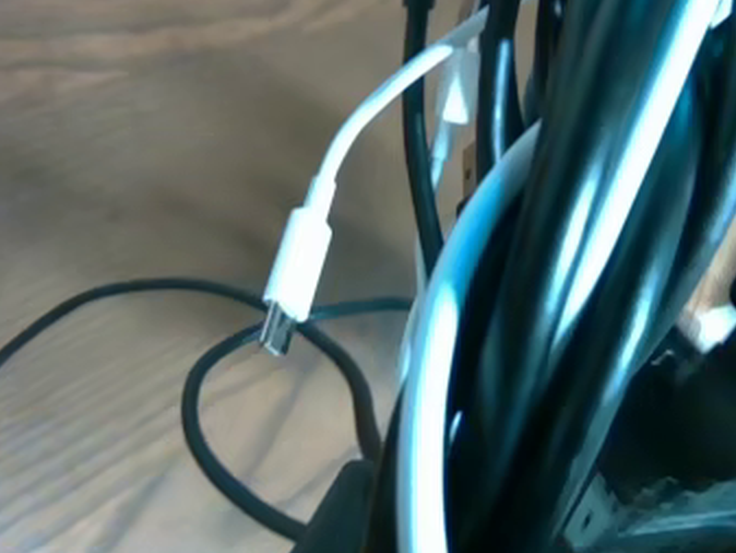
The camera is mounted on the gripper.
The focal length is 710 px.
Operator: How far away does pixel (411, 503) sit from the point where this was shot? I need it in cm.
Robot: 6.6 cm
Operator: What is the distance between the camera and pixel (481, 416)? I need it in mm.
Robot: 71 mm
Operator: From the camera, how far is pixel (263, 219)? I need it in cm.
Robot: 41.4 cm
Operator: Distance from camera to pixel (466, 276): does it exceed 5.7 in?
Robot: no
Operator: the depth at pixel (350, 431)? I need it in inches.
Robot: 16.7 in
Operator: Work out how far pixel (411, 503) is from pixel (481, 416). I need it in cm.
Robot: 1.1 cm
